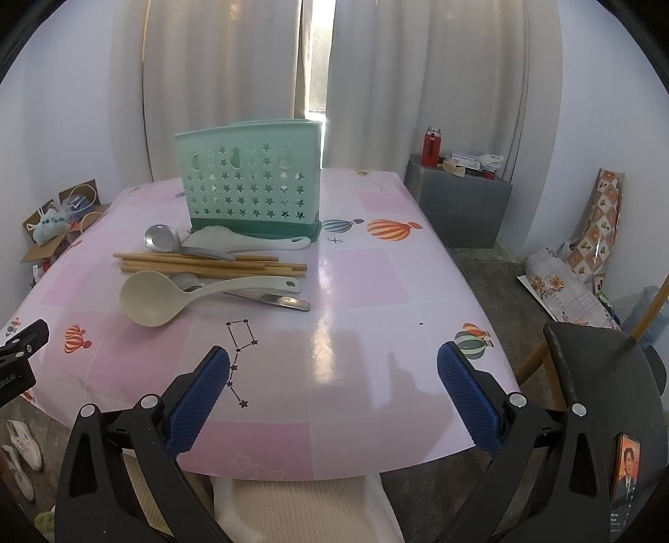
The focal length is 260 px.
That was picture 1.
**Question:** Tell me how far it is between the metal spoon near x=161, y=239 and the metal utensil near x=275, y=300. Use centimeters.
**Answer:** 19.8

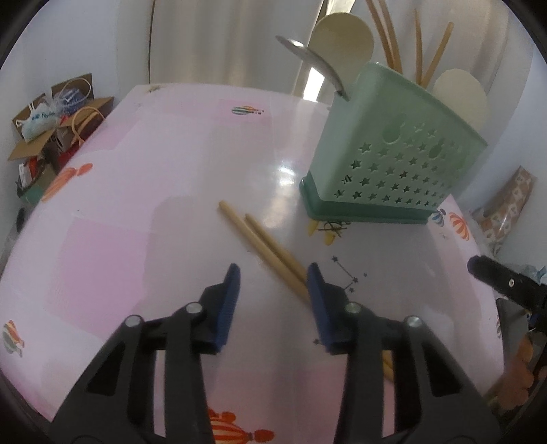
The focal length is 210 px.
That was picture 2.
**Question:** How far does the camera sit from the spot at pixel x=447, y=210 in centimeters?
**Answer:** 27.3

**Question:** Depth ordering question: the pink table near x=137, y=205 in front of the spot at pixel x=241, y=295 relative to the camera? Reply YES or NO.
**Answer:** NO

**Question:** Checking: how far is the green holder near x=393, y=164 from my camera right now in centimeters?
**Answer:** 15.0

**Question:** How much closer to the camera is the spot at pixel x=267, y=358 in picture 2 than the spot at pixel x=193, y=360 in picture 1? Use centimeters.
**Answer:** 6.0

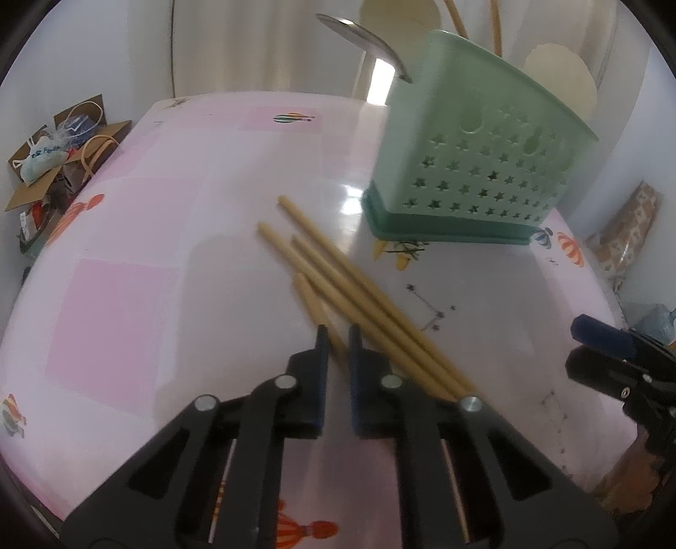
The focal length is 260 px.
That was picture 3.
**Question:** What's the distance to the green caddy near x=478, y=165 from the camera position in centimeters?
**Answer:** 14.1

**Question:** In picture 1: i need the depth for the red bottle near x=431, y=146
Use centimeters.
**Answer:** 98.6

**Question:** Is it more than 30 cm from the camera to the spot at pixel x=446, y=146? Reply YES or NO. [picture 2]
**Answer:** NO

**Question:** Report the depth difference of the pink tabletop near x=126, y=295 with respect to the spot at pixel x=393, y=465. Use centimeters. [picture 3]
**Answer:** 2.4

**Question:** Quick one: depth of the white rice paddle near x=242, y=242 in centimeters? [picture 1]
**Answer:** 29.2

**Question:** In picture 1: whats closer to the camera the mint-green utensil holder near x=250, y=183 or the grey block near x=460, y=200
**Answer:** mint-green utensil holder

